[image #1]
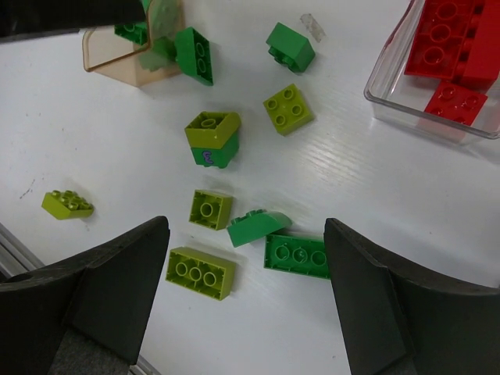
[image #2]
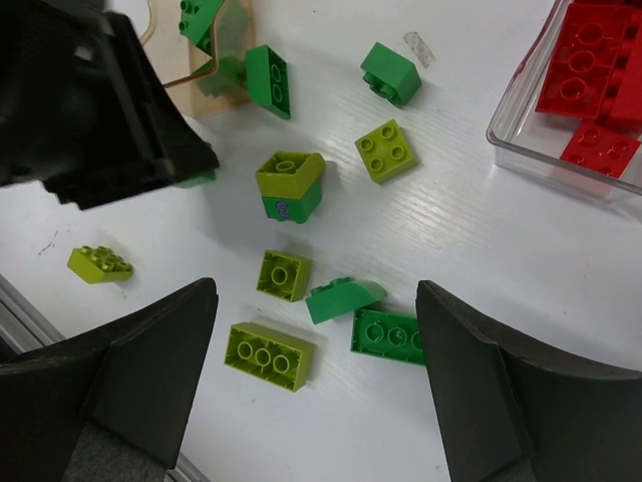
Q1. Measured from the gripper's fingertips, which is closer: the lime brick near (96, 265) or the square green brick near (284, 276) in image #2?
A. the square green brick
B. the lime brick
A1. A. the square green brick

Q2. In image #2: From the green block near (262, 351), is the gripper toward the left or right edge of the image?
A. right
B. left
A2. A. right

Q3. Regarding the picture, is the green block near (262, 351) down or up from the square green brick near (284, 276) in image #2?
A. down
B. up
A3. A. down

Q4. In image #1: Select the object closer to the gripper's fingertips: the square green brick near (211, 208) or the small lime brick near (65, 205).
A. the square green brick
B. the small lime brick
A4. A. the square green brick

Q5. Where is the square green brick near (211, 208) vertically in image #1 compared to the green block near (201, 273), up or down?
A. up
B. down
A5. A. up

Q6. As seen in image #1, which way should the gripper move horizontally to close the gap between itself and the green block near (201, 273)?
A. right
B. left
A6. B. left

